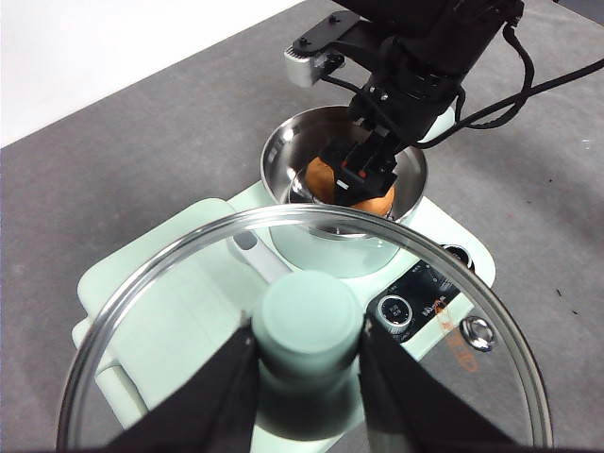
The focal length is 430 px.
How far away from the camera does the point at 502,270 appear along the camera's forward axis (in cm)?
50.4

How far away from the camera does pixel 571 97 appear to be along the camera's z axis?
0.660 meters

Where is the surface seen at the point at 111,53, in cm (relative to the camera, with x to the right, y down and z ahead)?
(-28.1, -24.8, 61.4)

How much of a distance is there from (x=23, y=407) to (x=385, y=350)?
462mm

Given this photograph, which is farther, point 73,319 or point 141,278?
point 73,319

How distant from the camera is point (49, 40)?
0.546 metres

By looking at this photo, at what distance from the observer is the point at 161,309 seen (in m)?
0.382

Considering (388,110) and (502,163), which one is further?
(502,163)

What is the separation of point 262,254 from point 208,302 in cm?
7.0

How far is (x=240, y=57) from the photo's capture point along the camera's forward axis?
70.6cm

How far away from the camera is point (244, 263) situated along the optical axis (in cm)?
40.4

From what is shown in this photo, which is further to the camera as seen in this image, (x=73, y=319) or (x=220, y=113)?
(x=220, y=113)

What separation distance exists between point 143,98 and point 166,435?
664 mm

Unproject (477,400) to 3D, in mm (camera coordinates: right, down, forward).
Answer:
(165, 171, 425)

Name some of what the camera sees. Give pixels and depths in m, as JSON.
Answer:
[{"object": "lid", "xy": [302, 329], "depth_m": 0.107}, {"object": "small steamer", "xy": [302, 188], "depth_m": 0.404}]

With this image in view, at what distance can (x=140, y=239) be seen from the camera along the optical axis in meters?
0.420

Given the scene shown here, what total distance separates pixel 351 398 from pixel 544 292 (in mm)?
454

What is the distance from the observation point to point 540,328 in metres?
0.466
